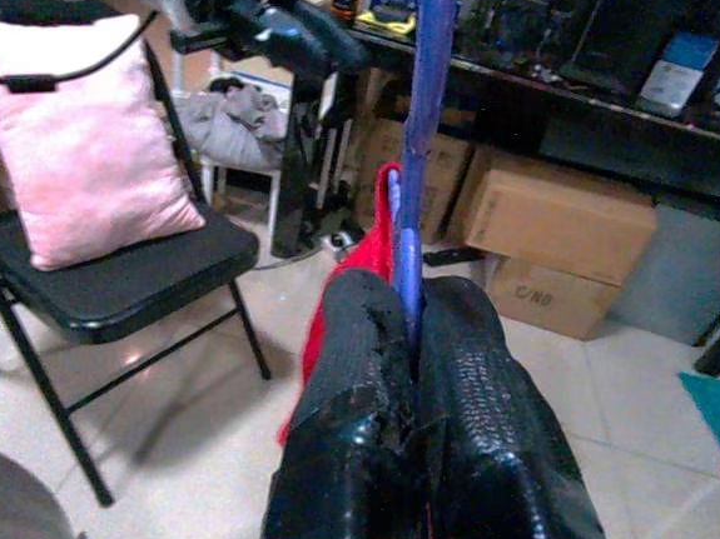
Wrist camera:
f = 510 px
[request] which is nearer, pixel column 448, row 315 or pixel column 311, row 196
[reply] pixel column 448, row 315
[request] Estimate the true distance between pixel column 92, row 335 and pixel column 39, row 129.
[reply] 331 mm
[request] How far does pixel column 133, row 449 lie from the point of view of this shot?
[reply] 975 mm
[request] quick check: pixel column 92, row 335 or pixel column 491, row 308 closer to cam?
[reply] pixel column 491, row 308
